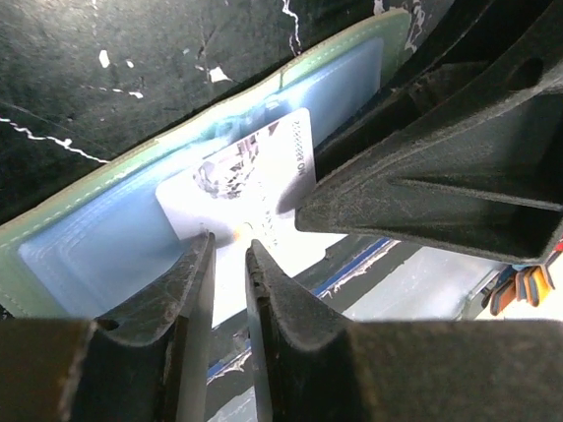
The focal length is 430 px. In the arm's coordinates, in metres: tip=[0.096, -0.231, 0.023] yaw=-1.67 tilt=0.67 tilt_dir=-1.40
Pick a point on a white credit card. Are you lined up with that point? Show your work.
White credit card: pixel (233, 196)
Where the gripper would land, going straight down: (221, 235)
Offset right in the picture ≈ 0.005 m
Offset up in the picture ≈ 0.016 m
Picture right, in the arm's axes = (cos(yaw), sin(yaw)) = (cos(-1.67), sin(-1.67)) = (-0.099, -0.995)
Picture up, in the arm's axes = (-sin(yaw), cos(yaw)) = (0.995, -0.099)
Move = offset right × picture right + offset up × picture up = 0.005 × (-0.099, -0.995) + 0.016 × (0.995, -0.099) = (0.015, -0.007) m
Goal = tip + move = (0.096, -0.231) + (0.015, -0.007) = (0.111, -0.238) m
Distance to move = √(0.015² + (-0.007)²) = 0.017 m
Lined up (within 0.02 m)? 0.017 < 0.02, so yes
